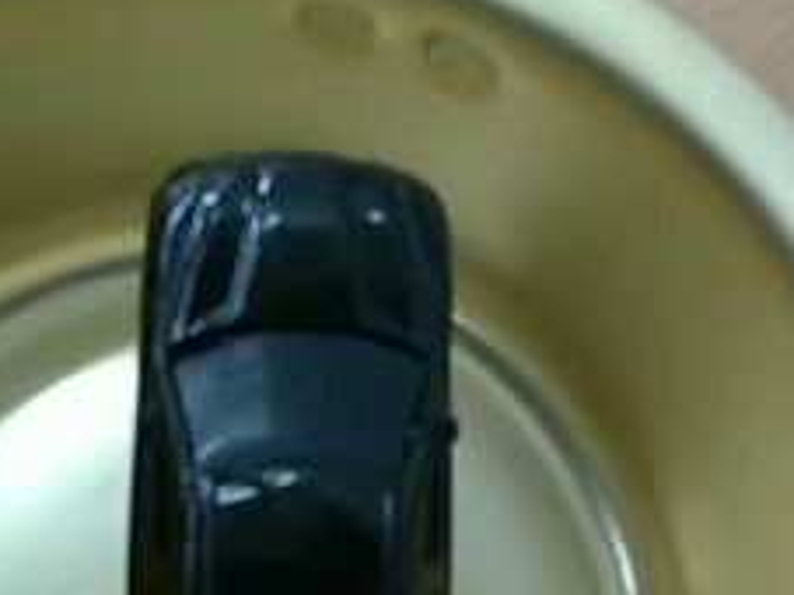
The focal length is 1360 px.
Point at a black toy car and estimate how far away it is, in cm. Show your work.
Pixel: (292, 477)
Endpoints: (131, 548), (449, 559)
Size in the image = sqrt((449 - 131)^2 + (559 - 548)^2) = 318 px
Physical size ≈ 2.6 cm
Depth = focal length * physical size / size in the image = 1360 * 2.6 / 318 = 11.1 cm
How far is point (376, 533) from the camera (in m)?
0.109
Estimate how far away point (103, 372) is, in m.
0.197
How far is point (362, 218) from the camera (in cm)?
11.6
